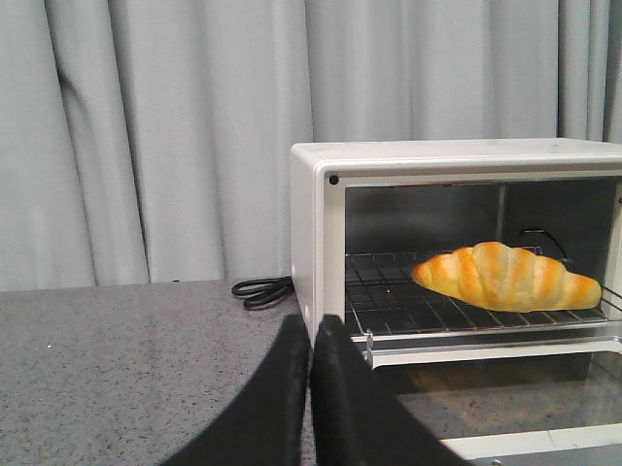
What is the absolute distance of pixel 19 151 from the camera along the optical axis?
25.39 inches

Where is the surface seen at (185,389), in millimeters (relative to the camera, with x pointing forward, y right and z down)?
(436, -114, 159)

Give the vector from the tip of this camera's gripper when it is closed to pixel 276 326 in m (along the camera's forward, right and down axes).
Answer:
(0.440, -0.040, 0.098)

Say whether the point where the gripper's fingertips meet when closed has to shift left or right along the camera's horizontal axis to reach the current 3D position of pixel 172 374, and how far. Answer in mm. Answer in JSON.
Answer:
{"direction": "left", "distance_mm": 132}

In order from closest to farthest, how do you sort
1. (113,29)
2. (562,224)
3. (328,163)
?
(328,163) → (562,224) → (113,29)

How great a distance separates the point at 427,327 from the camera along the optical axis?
46.7 centimetres

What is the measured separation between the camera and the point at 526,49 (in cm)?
72.6

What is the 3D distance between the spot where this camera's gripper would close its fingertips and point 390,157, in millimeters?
300

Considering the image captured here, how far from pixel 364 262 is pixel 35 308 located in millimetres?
424

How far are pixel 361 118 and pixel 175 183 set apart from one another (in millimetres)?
279

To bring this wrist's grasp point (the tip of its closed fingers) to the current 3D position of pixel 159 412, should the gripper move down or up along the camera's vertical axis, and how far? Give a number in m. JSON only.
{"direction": "down", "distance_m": 0.133}

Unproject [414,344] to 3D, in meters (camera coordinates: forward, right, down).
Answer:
(0.425, 0.091, 0.116)

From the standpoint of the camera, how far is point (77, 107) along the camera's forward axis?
64.9cm

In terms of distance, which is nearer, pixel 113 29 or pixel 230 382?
pixel 230 382

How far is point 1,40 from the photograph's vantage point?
2.004 feet

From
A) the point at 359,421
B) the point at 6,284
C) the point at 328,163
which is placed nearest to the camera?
the point at 359,421

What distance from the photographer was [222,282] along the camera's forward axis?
0.69 metres

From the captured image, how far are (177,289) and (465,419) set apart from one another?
0.42m

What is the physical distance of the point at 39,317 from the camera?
582mm

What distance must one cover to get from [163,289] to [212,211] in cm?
12.8

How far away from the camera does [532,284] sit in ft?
1.31

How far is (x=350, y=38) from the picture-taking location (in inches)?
26.63

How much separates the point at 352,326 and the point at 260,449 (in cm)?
39.4

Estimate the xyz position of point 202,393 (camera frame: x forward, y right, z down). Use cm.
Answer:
(43.0, -9.7, 16.1)

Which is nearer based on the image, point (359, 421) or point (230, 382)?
point (359, 421)

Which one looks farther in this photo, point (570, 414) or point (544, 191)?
point (544, 191)

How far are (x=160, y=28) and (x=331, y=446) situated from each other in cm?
64.8
